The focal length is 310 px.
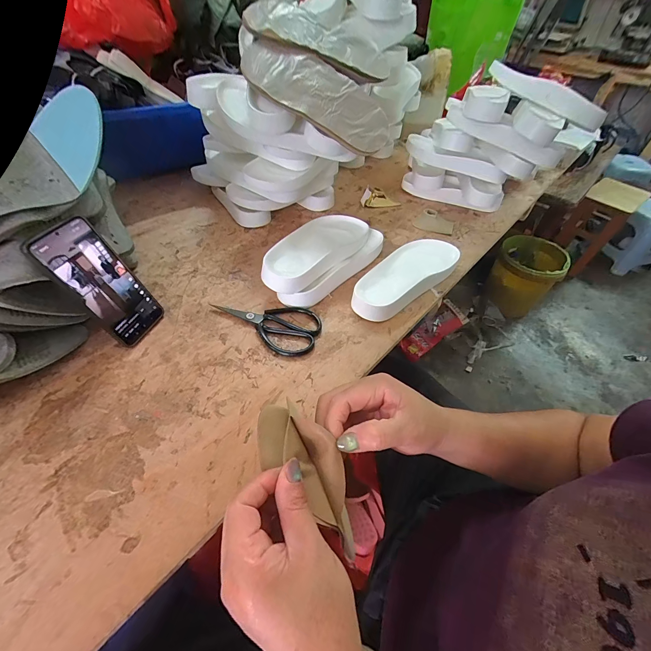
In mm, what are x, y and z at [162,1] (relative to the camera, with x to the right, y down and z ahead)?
(-319, -636, 612)

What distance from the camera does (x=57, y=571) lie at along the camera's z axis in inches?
10.89

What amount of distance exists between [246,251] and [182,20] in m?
0.572

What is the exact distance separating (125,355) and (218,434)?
0.183 meters

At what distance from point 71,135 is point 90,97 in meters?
0.047

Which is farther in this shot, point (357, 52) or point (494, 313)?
point (494, 313)

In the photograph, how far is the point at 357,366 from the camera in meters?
0.436

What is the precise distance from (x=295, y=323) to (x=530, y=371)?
1.237m

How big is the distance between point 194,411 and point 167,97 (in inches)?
25.21

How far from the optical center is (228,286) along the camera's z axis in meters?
0.529

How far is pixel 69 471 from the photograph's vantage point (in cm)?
32.9

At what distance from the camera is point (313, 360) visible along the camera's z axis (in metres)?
0.439

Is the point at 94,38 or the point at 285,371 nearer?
the point at 285,371

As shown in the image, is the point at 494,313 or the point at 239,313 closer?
the point at 239,313

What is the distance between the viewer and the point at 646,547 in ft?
0.531

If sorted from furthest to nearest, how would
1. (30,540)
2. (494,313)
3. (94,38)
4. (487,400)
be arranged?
(494,313) > (487,400) > (94,38) > (30,540)

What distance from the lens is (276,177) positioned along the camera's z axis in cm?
58.3

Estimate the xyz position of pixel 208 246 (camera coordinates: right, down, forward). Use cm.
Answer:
(-22.4, -15.0, 59.6)

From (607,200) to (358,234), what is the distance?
5.368 ft

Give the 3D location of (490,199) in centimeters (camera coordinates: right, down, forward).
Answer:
(35.7, -27.2, 67.5)

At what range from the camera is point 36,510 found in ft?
1.002

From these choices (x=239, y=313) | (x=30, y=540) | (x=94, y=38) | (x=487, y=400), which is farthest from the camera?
(x=487, y=400)

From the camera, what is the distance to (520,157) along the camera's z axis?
59.7 centimetres
